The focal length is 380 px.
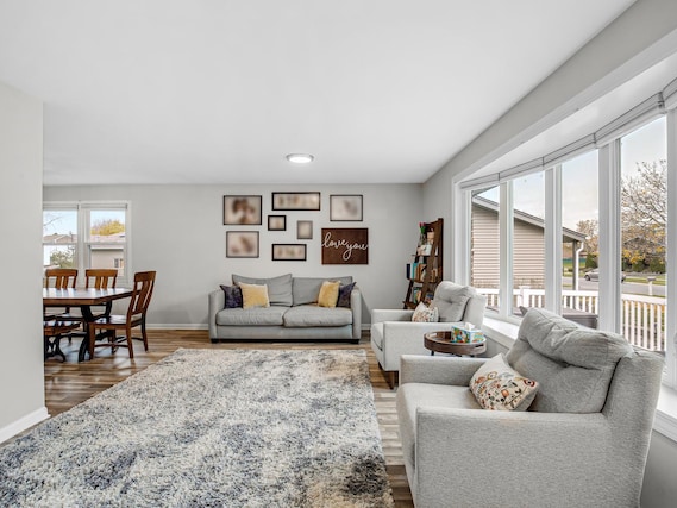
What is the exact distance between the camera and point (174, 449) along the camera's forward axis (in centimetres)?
230

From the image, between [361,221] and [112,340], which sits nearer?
[112,340]

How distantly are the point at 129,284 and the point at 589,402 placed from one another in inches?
252

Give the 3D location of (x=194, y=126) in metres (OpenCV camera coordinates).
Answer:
(-1.27, -1.13, 3.32)

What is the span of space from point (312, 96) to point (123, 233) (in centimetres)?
490

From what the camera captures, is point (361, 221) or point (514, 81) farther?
point (361, 221)

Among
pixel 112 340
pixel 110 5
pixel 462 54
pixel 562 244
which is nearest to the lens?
pixel 110 5

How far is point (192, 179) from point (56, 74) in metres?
3.30

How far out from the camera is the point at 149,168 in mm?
4926

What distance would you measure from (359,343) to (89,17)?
4.40m

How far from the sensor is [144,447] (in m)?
2.32

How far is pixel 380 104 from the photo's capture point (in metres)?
2.81

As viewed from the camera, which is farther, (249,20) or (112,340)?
(112,340)

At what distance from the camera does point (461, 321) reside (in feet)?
11.5

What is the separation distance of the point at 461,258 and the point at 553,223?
1427 millimetres

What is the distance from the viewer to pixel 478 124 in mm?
3213

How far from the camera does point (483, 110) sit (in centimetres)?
290

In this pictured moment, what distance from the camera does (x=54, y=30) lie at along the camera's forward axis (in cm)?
187

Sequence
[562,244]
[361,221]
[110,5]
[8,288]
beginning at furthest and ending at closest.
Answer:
[361,221] > [562,244] > [8,288] > [110,5]

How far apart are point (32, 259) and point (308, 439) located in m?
2.32

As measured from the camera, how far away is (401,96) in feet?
8.77

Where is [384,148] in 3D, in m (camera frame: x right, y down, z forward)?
(0.49, -1.12, 3.98)

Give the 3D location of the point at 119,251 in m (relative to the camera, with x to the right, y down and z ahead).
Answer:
(-3.60, -0.04, 6.17)
